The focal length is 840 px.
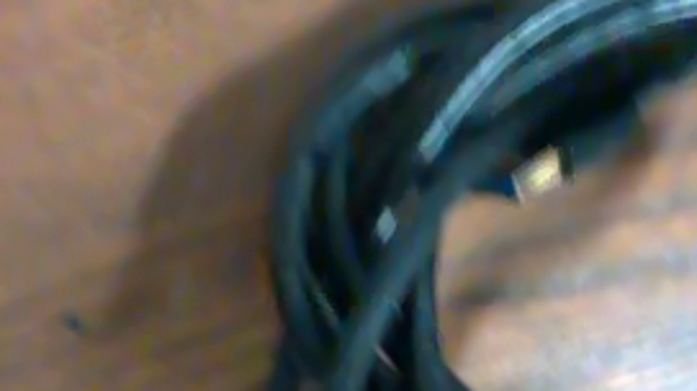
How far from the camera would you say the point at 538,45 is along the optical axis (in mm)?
152

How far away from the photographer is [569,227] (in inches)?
6.41

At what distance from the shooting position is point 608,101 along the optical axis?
0.523 feet

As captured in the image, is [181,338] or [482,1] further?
[482,1]

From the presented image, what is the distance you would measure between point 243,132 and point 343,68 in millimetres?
22

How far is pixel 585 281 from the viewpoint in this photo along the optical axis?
6.35 inches

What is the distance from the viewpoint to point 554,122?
155 millimetres

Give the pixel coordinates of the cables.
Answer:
(320,356)

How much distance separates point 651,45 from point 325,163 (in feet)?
0.20

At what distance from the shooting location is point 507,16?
5.96 inches

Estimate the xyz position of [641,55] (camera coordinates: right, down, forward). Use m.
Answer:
(0.052, -0.024, 0.158)

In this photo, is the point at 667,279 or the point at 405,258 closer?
the point at 405,258

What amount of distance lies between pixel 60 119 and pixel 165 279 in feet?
0.11

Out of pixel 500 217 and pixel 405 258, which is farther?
pixel 500 217

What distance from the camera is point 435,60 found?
155 mm

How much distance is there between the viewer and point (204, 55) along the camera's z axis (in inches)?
6.13

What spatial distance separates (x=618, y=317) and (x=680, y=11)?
0.06 metres

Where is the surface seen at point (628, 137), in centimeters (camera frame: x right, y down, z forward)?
(5.3, -1.0, 16.8)
